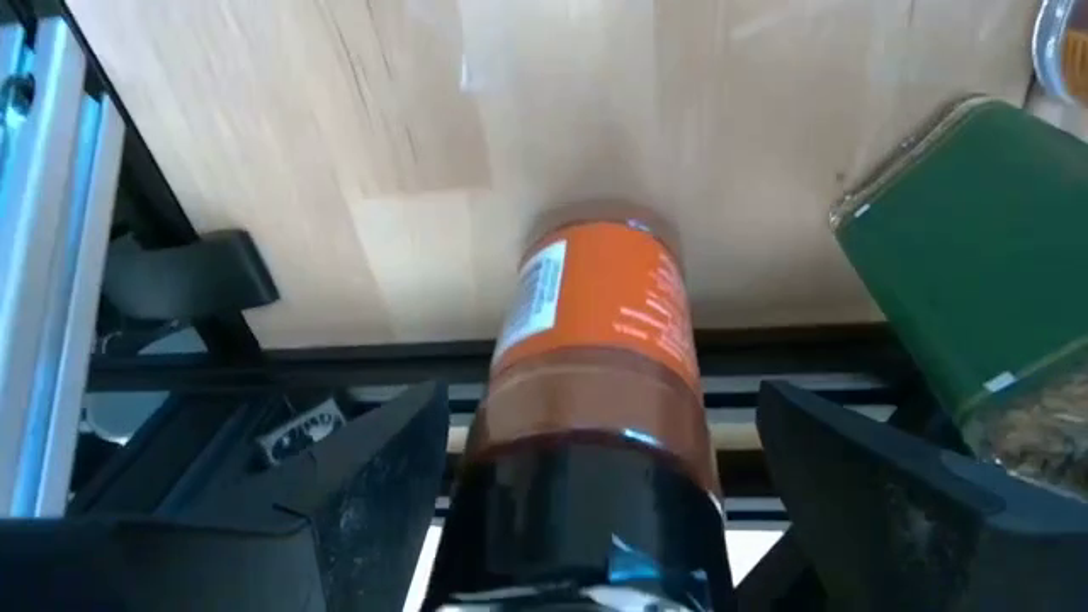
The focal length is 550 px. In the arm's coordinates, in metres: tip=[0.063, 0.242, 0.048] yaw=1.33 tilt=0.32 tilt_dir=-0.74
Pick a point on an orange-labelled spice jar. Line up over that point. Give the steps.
Orange-labelled spice jar: pixel (585, 383)
Going straight down, the gripper lands at: (625, 256)
Offset right in the picture ≈ -0.004 m
Offset up in the picture ≈ 0.012 m (as if seen from straight overhead; perspective puts the point's pixel below the landing spot)
Picture right, in the arm's axes = (cos(yaw), sin(yaw)) = (cos(1.33), sin(1.33)) = (0.238, 0.971)
Picture up, in the arm's axes = (-sin(yaw), cos(yaw)) = (-0.971, 0.238)
Move = offset right × picture right + offset up × picture up = -0.004 × (0.238, 0.971) + 0.012 × (-0.971, 0.238) = (-0.013, -0.001) m
Target = tip + move = (0.063, 0.242) + (-0.013, -0.001) = (0.050, 0.241) m
Length of the move = √((-0.013)² + (-0.001)²) = 0.013 m
Lined up before the move (within 0.02 m)? 0.013 < 0.02, so yes
